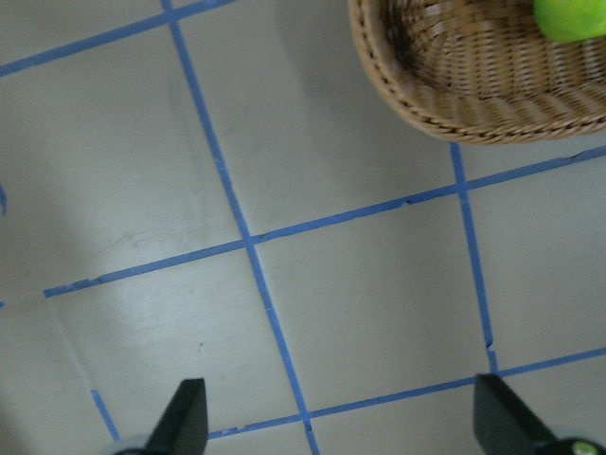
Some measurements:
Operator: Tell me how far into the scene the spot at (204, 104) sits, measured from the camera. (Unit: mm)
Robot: About 441 millimetres.
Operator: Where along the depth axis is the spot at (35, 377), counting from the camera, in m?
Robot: About 0.541 metres.
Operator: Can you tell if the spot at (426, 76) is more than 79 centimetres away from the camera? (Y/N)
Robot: N.
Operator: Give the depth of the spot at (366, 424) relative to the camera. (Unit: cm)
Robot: About 55.1 centimetres.
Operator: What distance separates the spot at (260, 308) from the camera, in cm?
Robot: About 50.7 centimetres.
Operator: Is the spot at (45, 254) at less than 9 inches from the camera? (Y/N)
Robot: N.
